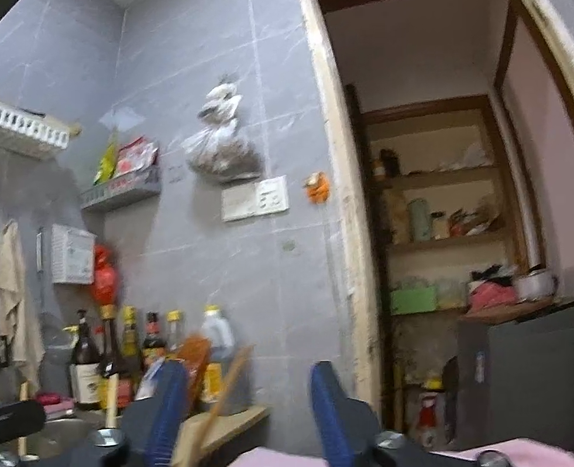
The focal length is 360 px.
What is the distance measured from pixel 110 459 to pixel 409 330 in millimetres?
2059

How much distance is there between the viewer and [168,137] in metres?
1.025

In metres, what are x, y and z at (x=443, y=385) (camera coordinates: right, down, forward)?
(0.790, 0.711, 1.530)

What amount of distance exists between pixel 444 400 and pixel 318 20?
5.517ft

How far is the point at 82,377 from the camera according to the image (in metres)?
0.728

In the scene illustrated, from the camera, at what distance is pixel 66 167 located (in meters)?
0.940

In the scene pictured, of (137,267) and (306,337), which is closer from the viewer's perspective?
(306,337)

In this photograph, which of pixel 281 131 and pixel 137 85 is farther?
pixel 137 85

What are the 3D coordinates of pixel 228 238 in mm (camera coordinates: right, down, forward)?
(-146, 11, 894)

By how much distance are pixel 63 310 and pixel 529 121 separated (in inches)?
80.75

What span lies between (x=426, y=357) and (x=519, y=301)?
806 millimetres

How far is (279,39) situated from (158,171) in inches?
21.00

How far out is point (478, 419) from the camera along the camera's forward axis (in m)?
0.990

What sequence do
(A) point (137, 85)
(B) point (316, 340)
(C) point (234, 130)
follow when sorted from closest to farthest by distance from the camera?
(B) point (316, 340), (C) point (234, 130), (A) point (137, 85)

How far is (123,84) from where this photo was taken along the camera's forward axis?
1.159m

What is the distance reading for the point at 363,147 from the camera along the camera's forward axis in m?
1.802

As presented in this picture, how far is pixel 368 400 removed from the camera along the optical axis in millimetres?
724

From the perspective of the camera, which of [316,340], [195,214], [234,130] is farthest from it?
[195,214]

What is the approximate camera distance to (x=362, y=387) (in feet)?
2.400

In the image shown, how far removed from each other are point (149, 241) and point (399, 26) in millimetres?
1633

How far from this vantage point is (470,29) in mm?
1557

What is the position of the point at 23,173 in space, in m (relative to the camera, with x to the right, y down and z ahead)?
(-0.711, -0.188, 0.786)

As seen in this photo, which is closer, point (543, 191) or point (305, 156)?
point (305, 156)
